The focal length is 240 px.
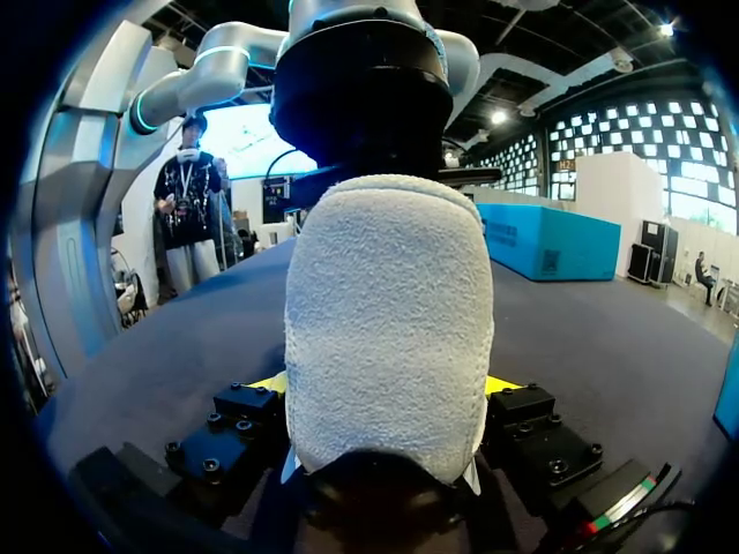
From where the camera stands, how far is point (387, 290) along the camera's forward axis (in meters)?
0.062

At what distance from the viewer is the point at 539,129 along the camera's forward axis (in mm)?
4758

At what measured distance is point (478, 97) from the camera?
4731 mm

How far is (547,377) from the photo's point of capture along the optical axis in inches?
6.02

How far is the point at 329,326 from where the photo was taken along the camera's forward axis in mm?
62

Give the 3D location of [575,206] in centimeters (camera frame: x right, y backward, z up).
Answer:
(448.0, -421.8, 183.7)

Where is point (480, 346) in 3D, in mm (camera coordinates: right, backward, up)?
(27, -63, -18)

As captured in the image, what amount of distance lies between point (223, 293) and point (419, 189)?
0.375 metres

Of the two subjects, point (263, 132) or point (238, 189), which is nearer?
point (263, 132)

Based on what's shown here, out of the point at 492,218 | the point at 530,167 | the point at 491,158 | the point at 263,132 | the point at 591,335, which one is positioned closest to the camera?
the point at 591,335

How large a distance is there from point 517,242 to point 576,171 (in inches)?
240.33

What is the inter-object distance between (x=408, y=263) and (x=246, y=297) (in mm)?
331

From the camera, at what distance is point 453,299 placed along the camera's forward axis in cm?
6.2

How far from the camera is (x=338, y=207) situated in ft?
0.220

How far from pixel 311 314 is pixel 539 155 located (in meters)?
7.419

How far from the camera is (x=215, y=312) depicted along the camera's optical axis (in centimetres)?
26.2

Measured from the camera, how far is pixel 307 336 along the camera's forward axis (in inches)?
2.50

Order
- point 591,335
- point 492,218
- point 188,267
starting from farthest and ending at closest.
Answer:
point 188,267 → point 492,218 → point 591,335

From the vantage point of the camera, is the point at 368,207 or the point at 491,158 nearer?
the point at 368,207

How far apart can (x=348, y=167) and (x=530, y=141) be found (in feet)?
25.299

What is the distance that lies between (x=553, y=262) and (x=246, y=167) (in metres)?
1.978

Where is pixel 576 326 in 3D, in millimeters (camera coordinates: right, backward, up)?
(234, -227, -52)

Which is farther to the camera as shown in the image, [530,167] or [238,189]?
[530,167]
